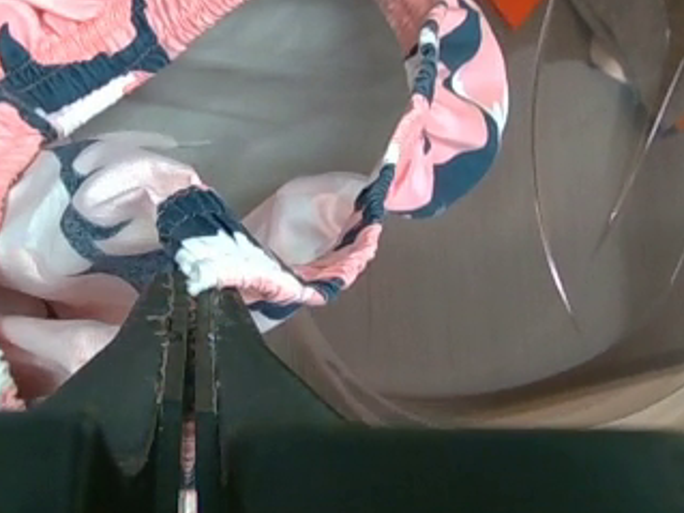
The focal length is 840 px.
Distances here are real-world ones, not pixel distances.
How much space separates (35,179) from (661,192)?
54.3cm

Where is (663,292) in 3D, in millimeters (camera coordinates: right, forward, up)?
(221, 629, -24)

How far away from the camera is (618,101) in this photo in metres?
0.637

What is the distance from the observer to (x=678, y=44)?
629 millimetres

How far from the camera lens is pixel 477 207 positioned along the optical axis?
0.583 m

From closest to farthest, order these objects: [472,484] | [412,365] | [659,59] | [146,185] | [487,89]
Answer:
[472,484] → [146,185] → [487,89] → [412,365] → [659,59]

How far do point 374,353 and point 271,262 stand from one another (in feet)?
1.301

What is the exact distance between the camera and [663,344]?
619mm

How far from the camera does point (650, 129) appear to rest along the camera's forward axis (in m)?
0.643

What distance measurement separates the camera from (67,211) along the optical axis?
171mm

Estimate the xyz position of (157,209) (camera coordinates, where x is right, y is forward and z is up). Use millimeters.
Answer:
(-34, 152, 9)

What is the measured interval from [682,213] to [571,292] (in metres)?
0.101

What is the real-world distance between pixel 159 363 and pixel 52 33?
18.3cm

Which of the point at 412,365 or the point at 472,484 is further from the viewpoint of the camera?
the point at 412,365

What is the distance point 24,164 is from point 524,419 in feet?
1.282

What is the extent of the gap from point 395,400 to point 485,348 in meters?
0.083

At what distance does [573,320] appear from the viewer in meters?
0.618

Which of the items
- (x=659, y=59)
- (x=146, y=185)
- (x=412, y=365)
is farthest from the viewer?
(x=659, y=59)

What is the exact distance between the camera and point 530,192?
60.6 centimetres

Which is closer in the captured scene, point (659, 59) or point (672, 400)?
point (672, 400)

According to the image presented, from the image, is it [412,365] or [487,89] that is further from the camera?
[412,365]

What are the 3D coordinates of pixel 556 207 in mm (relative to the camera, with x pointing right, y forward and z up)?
(147, 617, 36)

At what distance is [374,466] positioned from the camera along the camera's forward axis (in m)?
0.035
